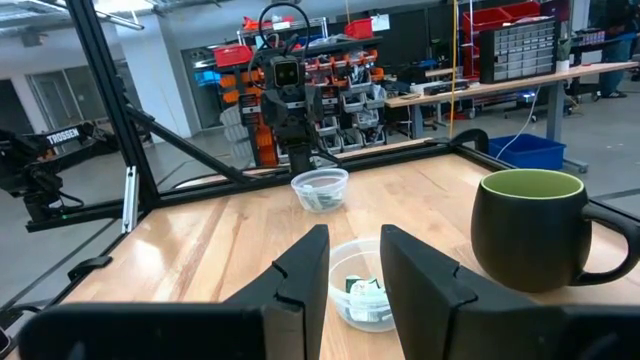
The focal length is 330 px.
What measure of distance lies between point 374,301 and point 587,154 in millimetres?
3390

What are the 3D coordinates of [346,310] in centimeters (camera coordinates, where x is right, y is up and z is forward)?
(2.2, -12.2, 30.7)

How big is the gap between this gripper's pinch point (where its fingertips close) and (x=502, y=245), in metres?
0.254

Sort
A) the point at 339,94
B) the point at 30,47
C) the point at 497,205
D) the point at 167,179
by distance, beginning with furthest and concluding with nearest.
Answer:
the point at 30,47 > the point at 167,179 > the point at 339,94 > the point at 497,205

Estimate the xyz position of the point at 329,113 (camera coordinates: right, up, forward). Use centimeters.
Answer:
(4.7, 48.8, 232.0)

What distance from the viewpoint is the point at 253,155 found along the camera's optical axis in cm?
280.7

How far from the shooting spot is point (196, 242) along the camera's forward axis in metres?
0.549

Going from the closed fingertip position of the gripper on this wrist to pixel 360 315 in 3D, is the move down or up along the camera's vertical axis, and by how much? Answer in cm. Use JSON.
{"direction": "down", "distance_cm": 10.6}

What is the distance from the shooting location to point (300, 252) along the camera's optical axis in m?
0.082

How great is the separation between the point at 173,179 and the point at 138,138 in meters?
2.721

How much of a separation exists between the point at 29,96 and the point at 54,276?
364.2 cm

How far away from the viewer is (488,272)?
333mm

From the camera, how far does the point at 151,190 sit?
735 mm

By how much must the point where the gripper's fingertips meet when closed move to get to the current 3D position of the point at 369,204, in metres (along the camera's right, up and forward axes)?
(0.073, -0.022, 0.473)

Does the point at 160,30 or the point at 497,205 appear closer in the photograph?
the point at 497,205

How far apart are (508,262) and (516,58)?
2597mm

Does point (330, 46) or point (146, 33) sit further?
point (146, 33)

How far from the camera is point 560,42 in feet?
7.813

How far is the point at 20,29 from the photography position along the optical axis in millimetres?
4319

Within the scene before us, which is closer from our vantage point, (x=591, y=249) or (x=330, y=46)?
(x=591, y=249)

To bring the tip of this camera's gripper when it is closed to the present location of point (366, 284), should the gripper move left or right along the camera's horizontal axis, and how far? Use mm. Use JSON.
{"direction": "right", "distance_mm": 36}

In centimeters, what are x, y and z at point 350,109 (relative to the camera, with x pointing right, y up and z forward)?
(19.2, 50.4, 226.2)

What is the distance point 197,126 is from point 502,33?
434.6 cm

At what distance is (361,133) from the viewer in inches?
96.39

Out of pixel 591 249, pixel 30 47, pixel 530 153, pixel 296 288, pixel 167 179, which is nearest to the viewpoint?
pixel 296 288

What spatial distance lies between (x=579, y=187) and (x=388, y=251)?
28.9 cm

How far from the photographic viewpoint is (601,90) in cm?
444.5
